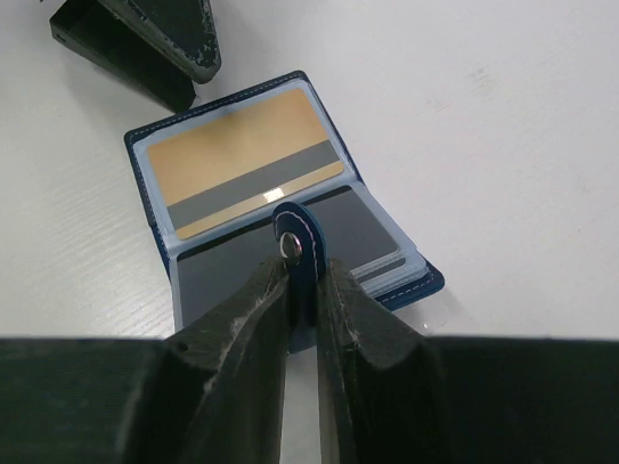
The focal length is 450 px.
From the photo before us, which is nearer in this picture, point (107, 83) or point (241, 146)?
point (241, 146)

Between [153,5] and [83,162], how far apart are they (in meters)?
0.096

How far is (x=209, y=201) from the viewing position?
0.694 ft

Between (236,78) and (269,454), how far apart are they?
203mm

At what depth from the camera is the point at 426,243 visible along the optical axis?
213mm

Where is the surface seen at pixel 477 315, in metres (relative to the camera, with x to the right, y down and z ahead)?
(0.075, 0.037, 0.201)

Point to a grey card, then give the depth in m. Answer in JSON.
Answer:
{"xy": [348, 228], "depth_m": 0.180}

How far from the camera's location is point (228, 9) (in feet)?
0.866

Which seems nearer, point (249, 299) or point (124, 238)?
point (249, 299)

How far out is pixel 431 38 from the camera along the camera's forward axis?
257mm

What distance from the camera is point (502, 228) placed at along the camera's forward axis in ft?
0.706

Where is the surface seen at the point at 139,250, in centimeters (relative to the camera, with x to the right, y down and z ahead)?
(-8.1, 0.9, 21.5)

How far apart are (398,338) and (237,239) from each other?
0.119m

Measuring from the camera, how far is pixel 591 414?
0.032 meters

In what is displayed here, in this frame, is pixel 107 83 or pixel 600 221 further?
pixel 107 83

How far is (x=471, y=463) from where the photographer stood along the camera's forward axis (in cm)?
3.0

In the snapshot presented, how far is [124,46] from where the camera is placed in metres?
0.218

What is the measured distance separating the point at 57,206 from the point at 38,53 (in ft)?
0.341

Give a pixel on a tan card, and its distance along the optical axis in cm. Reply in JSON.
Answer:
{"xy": [238, 154], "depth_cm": 22.5}
